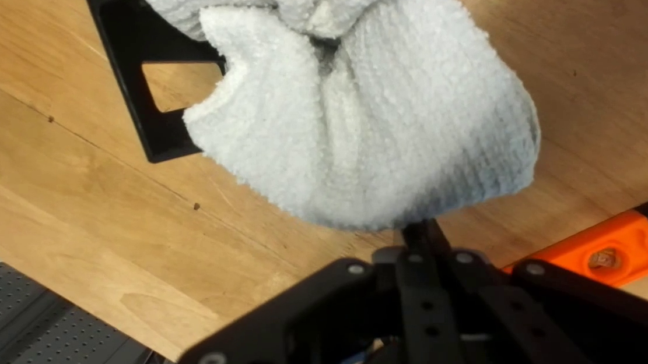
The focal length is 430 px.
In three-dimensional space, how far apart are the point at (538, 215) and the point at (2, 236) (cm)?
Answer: 44.5 cm
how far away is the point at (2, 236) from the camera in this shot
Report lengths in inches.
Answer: 15.2 in
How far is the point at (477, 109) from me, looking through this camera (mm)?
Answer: 132 mm
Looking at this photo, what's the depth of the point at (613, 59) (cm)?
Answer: 26.5 cm
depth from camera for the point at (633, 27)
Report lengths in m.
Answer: 0.258 m
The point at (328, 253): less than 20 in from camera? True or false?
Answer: True
